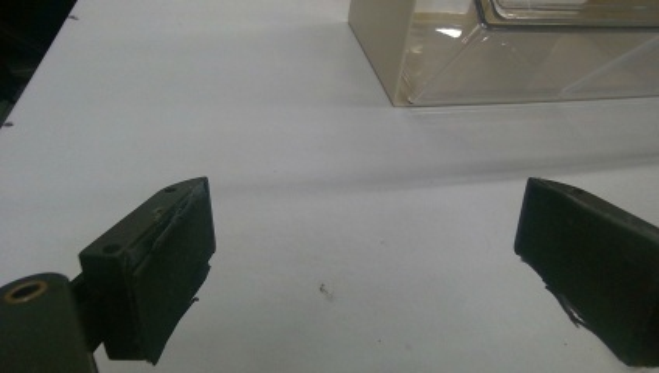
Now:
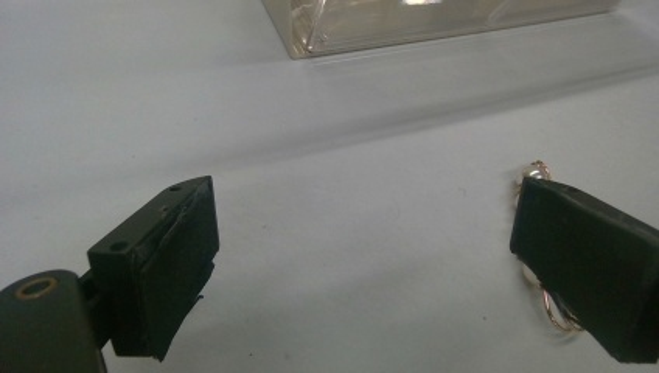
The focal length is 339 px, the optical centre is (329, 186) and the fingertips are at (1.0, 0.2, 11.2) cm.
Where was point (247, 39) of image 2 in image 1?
[356, 85]
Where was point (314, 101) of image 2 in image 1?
[413, 145]
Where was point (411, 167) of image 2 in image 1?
[496, 210]
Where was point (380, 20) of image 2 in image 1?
[473, 83]
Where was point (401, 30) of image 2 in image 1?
[488, 92]
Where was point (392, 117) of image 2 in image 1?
[478, 166]
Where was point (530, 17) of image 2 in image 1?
[598, 94]
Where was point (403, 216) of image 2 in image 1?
[491, 250]
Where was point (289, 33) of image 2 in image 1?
[397, 85]
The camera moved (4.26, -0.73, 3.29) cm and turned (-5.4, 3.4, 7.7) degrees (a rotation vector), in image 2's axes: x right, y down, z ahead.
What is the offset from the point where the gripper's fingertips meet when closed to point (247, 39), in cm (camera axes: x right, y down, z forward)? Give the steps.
Same point in image 1: (356, 85)
Lens distortion: small
Corrected for the turn = (356, 85) rotated by (5.4, -3.4, -7.7) degrees = (320, 48)
Parallax in x = 320 - 247 = 73 px
Pixels from centre = 320 - 329 = -9 px
Depth = (focal length * move right - pixels from centre * move ahead) / parallax = (339 * 4.26 - (-9) * 3.29) / 73 = (1444.14 - (-29.61)) / 73 = 1473.75 / 73 = 20.2 cm
Right of the camera = (x - centre x) * depth / focal length = (247 - 329) * 20.2 / 339 = -4.9 cm
Down from the camera = (y - centre y) * depth / focal length = (39 - 186) * 20.2 / 339 = -8.8 cm
From the fingertips = (right, down, depth) - fingertips = (-4.9, -8.8, 20.2) - (1.0, 0.2, 11.2) = (-5.9, -9.0, 9.0) cm
Between the fingers? no
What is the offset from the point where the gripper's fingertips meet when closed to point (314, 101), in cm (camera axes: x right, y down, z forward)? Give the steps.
Same point in image 1: (413, 145)
Lens distortion: small
Corrected for the turn = (413, 145) rotated by (5.4, -3.4, -7.7) degrees = (385, 103)
Parallax in x = 385 - 314 = 71 px
Pixels from centre = 385 - 329 = 56 px
Depth = (focal length * move right - pixels from centre * move ahead) / parallax = (339 * 4.26 - 56 * 3.29) / 71 = (1444.14 - 184.24) / 71 = 1259.9 / 71 = 17.7 cm
Right of the camera = (x - centre x) * depth / focal length = (314 - 329) * 17.7 / 339 = -0.8 cm
Down from the camera = (y - centre y) * depth / focal length = (101 - 186) * 17.7 / 339 = -4.4 cm
From the fingertips = (right, down, depth) - fingertips = (-0.8, -4.4, 17.7) - (1.0, 0.2, 11.2) = (-1.8, -4.6, 6.5) cm
Between the fingers? no
